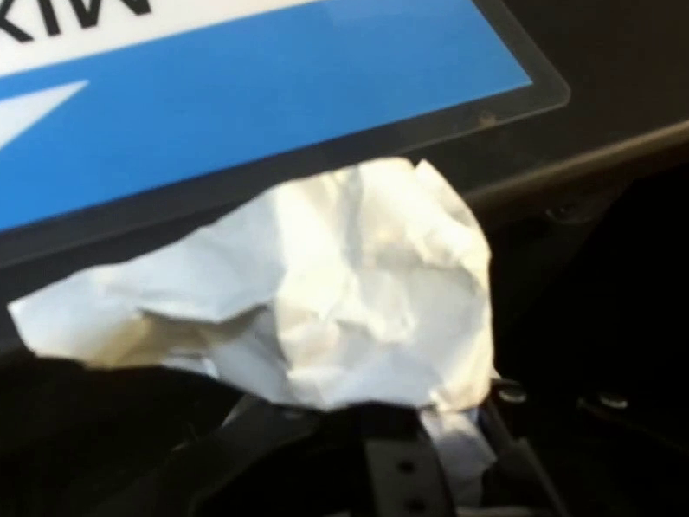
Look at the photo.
Less than 50 millimetres from the camera: is that where point [448, 498] is? Yes or no? Answer: no
How far from the camera would you say point [108, 303] is? [mm] Reply in plain English. Answer: About 107 millimetres.
Which object lies further away from the lens, point [227, 343] or point [604, 60]? Reply in plain English. Answer: Farther: point [604, 60]
Give me the depth of point [480, 459]. [mm] Reply in plain English. Answer: The depth is 119 millimetres.
